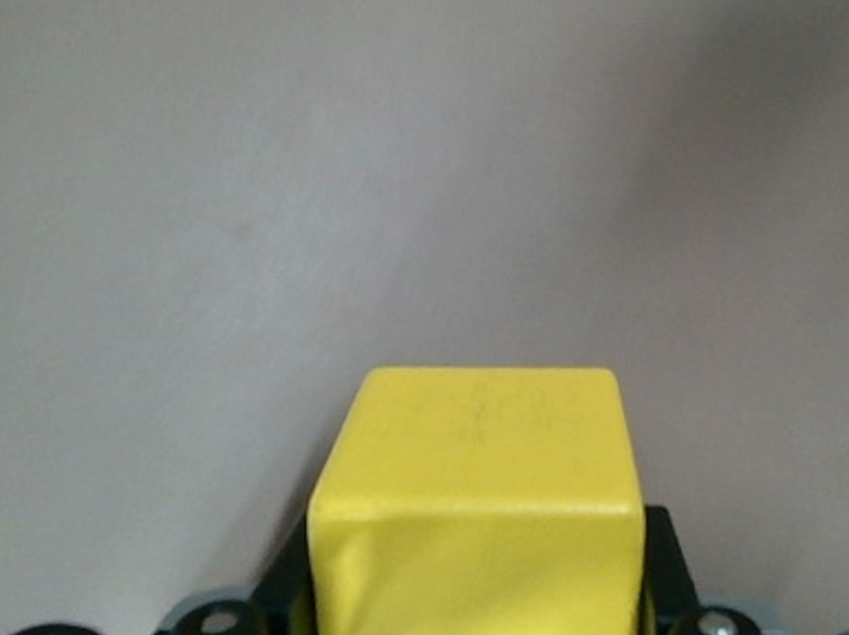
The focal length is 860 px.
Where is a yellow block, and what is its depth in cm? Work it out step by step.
Location: (479, 501)
Endpoints: (312, 567), (640, 567)
Apparent size = 640 − 312 = 328 px
Physical size ≈ 4.9 cm
Depth = focal length × physical size / apparent size = 860 × 4.9 / 328 = 12.8 cm
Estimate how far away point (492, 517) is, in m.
0.123
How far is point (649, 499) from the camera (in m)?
0.456
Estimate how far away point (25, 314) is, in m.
0.424
